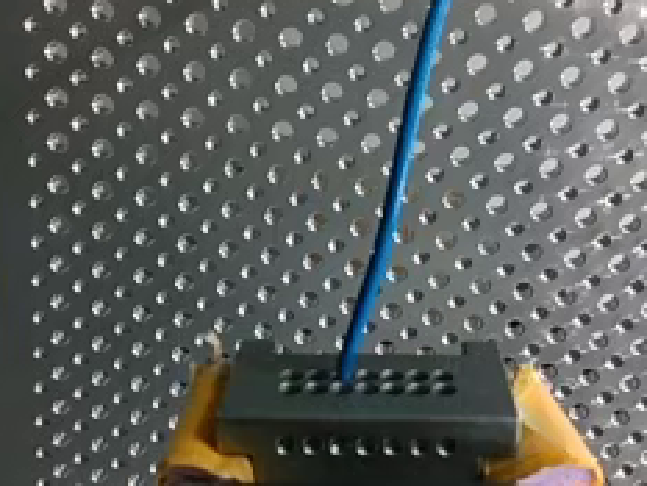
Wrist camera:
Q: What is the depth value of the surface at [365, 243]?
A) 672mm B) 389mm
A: B) 389mm
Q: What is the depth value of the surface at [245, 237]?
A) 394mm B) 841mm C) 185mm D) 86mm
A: A) 394mm
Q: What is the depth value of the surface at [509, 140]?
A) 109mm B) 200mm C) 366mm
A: C) 366mm
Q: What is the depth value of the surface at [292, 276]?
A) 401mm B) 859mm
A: A) 401mm
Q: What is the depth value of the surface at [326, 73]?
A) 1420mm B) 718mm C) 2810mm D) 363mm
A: D) 363mm
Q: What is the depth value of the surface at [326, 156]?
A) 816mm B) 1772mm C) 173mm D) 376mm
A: D) 376mm
